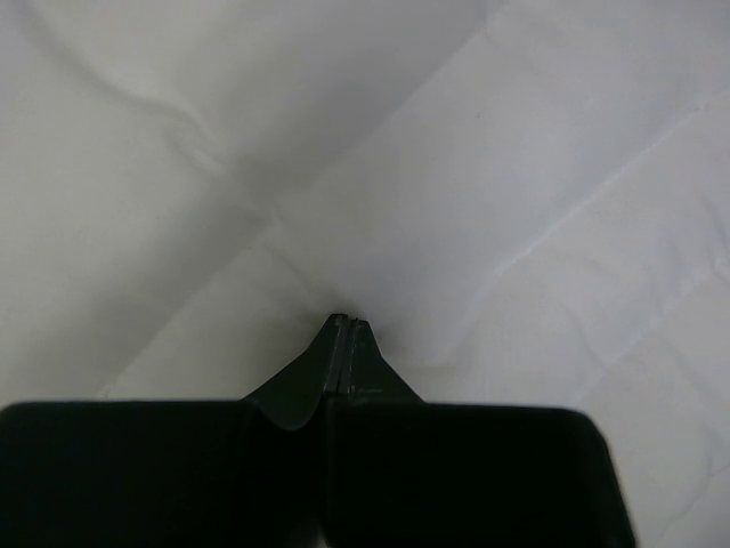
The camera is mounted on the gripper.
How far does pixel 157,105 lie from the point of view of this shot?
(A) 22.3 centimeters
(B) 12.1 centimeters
B
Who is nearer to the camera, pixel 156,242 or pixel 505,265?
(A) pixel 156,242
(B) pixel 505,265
A
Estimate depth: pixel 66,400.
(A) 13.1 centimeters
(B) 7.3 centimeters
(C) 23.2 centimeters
A
